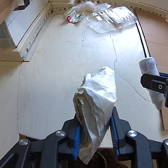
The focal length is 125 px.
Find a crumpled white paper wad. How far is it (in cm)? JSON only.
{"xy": [95, 99], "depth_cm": 9.6}
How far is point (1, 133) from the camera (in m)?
0.196
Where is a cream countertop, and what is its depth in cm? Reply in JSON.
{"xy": [52, 62], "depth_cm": 31.5}
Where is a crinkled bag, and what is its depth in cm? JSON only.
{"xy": [87, 6], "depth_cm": 42.8}
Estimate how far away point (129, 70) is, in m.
0.331
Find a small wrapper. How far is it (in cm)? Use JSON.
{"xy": [73, 17], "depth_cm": 42.0}
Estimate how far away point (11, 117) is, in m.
0.222
